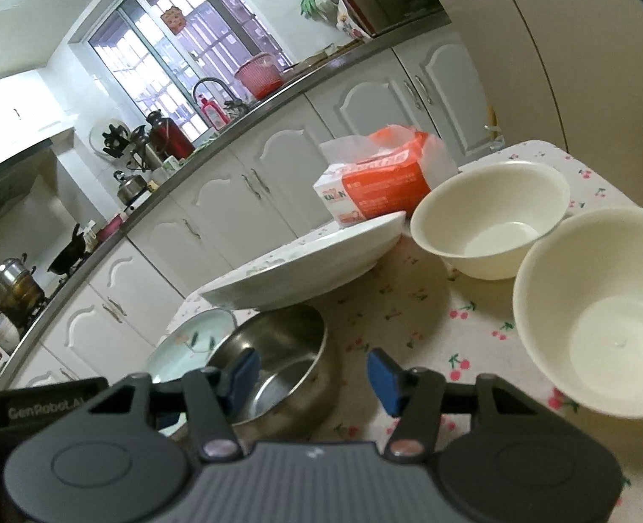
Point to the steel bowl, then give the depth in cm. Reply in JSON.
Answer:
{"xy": [274, 366], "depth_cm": 22.4}

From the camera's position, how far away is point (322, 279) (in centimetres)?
19.1

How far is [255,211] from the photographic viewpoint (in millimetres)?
1318

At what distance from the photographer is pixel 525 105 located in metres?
0.555

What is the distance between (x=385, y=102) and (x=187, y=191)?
894 millimetres

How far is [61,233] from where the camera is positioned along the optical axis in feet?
4.697

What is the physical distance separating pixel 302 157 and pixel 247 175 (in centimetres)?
23.6

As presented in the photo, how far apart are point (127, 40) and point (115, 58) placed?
0.152 m

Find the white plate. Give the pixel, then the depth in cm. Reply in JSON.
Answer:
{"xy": [308, 264], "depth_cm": 18.1}

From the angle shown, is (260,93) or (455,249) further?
(260,93)

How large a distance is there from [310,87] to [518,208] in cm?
104.8

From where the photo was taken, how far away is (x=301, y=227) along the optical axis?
4.436 ft

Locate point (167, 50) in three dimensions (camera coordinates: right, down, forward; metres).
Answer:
(-0.904, -1.275, 1.421)

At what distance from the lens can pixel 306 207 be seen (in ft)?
4.262

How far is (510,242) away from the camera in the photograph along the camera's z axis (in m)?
0.193

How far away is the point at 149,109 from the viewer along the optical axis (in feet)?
5.249

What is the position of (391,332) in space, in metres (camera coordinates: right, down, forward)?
(0.045, 0.045, 0.196)

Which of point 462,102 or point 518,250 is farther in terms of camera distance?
point 462,102

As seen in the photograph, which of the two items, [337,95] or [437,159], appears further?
[337,95]
